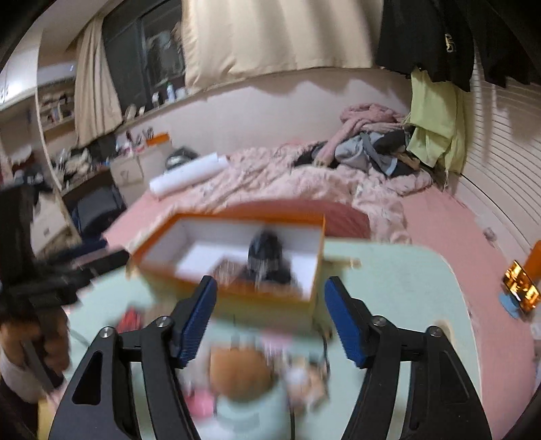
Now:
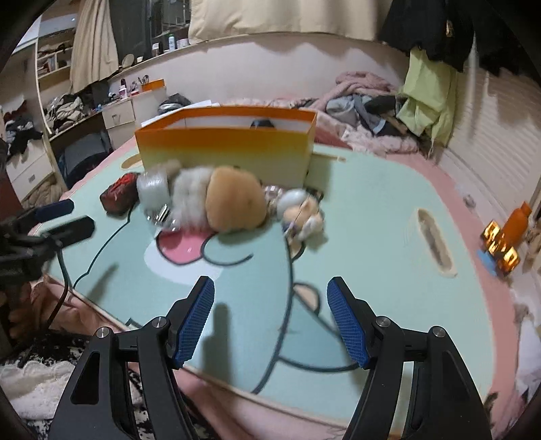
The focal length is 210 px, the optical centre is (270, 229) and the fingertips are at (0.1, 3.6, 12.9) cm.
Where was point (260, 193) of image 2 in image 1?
[262, 366]
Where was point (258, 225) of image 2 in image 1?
[263, 391]
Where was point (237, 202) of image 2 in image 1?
[240, 384]
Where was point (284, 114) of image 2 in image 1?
[289, 218]
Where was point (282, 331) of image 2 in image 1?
out of view
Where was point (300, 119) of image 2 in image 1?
[308, 223]
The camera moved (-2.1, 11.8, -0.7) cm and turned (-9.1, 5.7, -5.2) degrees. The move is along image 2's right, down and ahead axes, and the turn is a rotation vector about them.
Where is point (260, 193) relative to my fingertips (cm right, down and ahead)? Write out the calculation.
Same point in image 1: (262, 366)
Lens distortion: too large to triangulate
Estimated depth ≈ 18.2 cm
Right of the camera = (x − centre x) × depth / focal length = (260 − 270) × 18.2 / 210 = -0.9 cm
Down from the camera = (y − centre y) × depth / focal length = (193 − 229) × 18.2 / 210 = -3.1 cm
Offset = (right, down, depth) − fingertips = (-0.9, -3.1, 18.2) − (0.1, 3.6, 12.9) = (-1.0, -6.7, 5.3) cm
If I closed now, would that point be between the fingertips? no
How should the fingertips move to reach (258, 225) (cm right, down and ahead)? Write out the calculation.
Same point in image 1: (263, 391)
Lens distortion: too large to triangulate
Estimated depth ≈ 18.7 cm
Right of the camera = (x − centre x) × depth / focal length = (258 − 270) × 18.7 / 210 = -1.1 cm
Down from the camera = (y − centre y) × depth / focal length = (225 − 229) × 18.7 / 210 = -0.4 cm
Offset = (right, down, depth) − fingertips = (-1.1, -0.4, 18.7) − (0.1, 3.6, 12.9) = (-1.2, -4.0, 5.8) cm
If I closed now, would that point be between the fingertips? no
